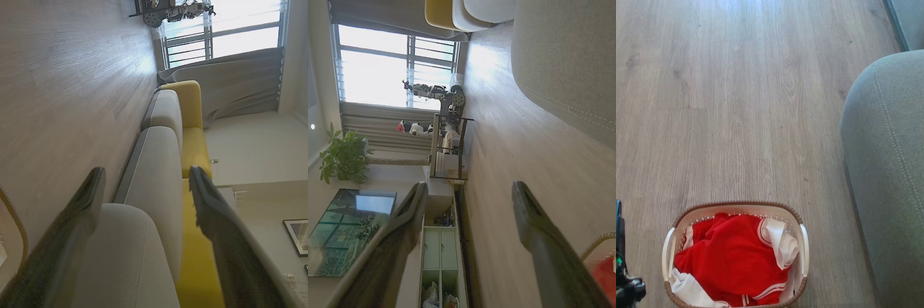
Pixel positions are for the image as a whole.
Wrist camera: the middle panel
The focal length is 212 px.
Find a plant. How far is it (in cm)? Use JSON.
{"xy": [342, 158], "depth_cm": 308.1}
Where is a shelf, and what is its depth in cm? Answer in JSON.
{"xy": [447, 141], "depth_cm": 310.3}
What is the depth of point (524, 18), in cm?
41.9
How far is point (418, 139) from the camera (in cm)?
381.5
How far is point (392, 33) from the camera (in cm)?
338.1
